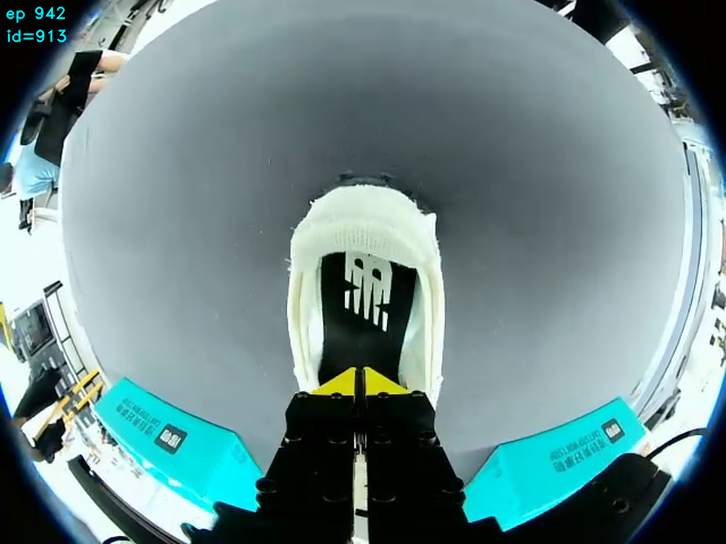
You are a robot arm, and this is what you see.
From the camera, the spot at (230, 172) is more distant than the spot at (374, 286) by 2.3 cm.
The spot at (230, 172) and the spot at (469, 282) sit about 22.5 cm from each other.
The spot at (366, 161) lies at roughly 16.5 cm from the camera.
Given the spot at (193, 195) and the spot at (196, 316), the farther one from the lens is the spot at (196, 316).
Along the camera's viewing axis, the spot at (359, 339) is 16.3 cm out.
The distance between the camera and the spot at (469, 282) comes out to 18.6 cm.
